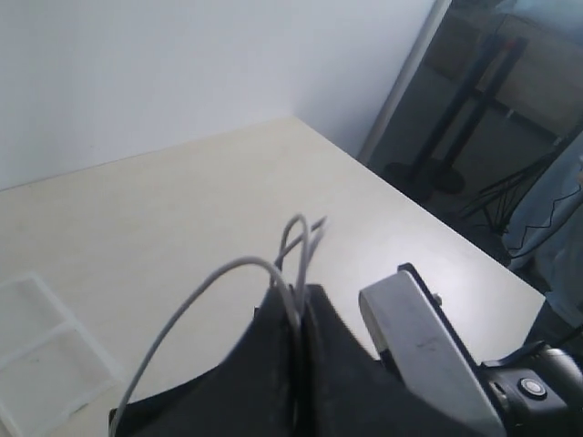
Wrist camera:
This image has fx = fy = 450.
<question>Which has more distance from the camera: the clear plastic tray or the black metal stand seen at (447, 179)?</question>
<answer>the black metal stand</answer>
